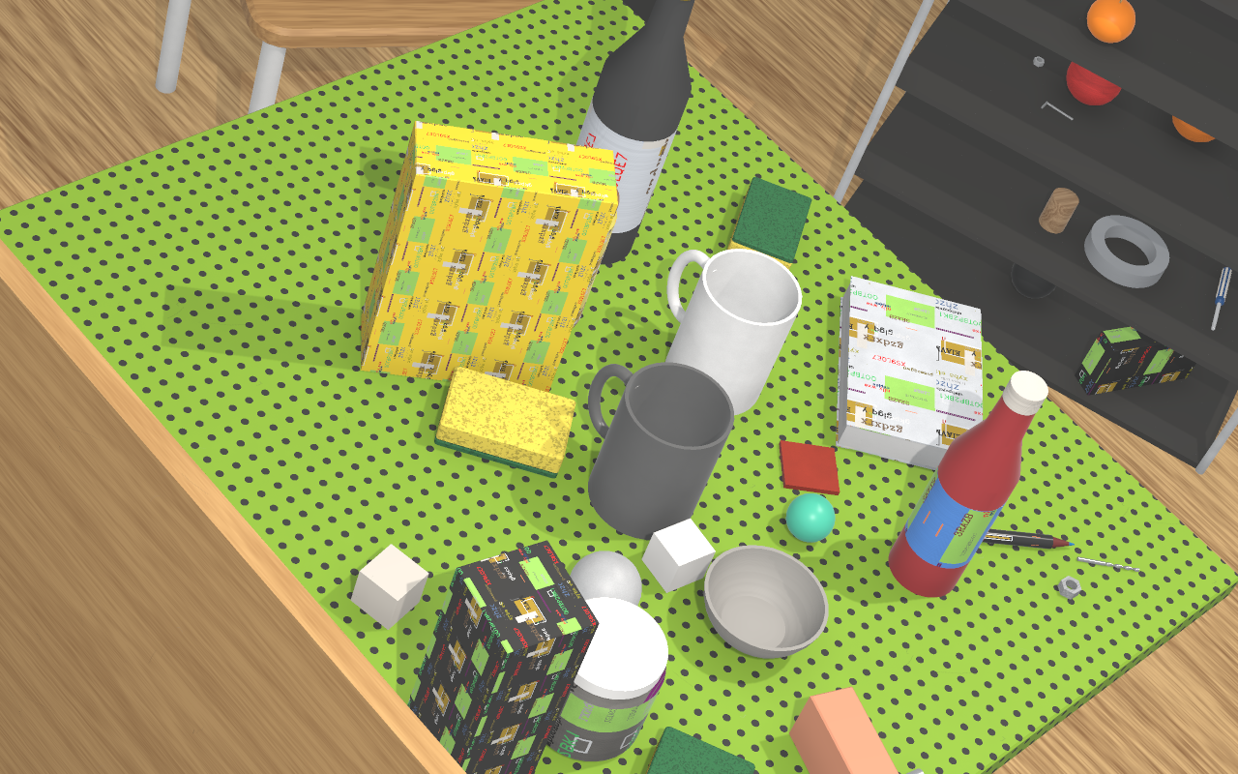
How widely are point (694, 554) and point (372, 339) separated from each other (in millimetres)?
311

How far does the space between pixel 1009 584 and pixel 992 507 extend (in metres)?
0.14

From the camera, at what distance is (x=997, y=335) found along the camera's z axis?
3.45 meters

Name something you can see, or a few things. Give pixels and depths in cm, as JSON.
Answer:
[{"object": "bottle", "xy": [966, 492], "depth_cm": 190.0}, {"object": "nut", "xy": [1072, 584], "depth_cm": 204.0}]

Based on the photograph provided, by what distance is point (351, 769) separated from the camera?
1.61 m

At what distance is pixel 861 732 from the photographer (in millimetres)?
1817

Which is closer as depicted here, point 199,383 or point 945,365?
point 199,383

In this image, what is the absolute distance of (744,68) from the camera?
12.168ft

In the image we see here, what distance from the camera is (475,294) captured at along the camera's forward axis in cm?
193.4

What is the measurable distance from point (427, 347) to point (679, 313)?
23.6 cm

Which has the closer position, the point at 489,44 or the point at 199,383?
the point at 199,383

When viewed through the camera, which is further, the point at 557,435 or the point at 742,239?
the point at 742,239

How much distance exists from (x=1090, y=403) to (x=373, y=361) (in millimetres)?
1660

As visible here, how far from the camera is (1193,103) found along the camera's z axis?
10.123 feet

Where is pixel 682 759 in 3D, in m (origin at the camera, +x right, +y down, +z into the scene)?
(0.046, 0.272, 1.791)

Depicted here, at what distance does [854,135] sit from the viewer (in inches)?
144.57

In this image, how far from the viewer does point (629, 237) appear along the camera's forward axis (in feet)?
7.01

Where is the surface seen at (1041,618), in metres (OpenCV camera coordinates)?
(0.346, 0.190, 2.011)
